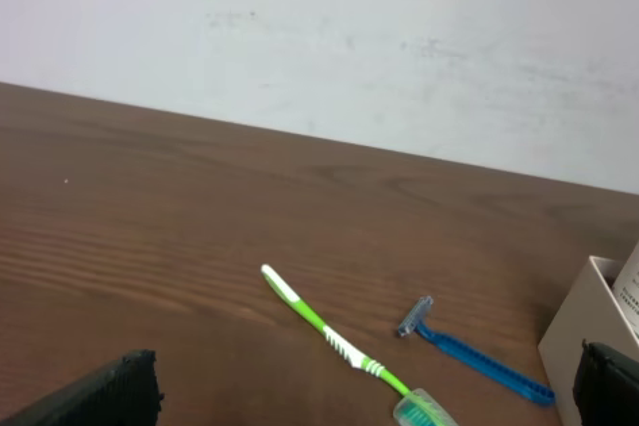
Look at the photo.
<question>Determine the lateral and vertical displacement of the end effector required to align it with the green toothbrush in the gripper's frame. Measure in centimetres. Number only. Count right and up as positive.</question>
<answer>[4.2, -15.3]</answer>
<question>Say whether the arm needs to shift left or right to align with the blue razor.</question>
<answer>right</answer>
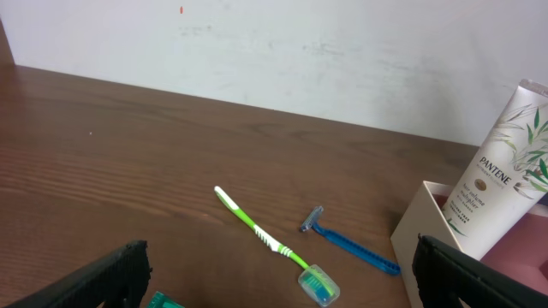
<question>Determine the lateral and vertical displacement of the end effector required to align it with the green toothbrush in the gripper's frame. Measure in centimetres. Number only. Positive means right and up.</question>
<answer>[4.3, -15.4]</answer>
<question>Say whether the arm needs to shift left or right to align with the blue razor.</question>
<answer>right</answer>
